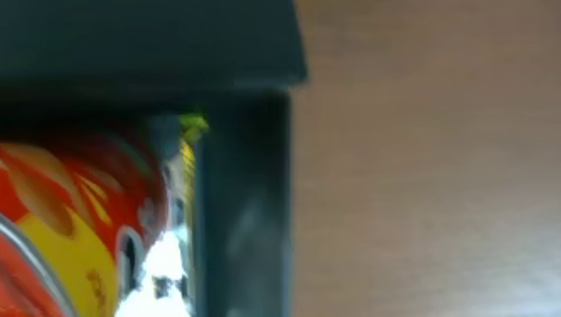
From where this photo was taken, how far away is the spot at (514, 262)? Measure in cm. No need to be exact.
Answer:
Around 29 centimeters.
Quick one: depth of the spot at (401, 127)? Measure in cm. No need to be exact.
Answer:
Around 25 centimeters.
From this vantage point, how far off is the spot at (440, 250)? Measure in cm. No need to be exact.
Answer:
Around 27 centimeters.
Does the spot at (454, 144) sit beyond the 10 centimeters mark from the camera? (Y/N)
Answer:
Y.
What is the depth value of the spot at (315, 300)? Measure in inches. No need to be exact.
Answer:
Around 10 inches.
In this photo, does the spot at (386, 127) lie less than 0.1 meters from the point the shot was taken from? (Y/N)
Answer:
N.
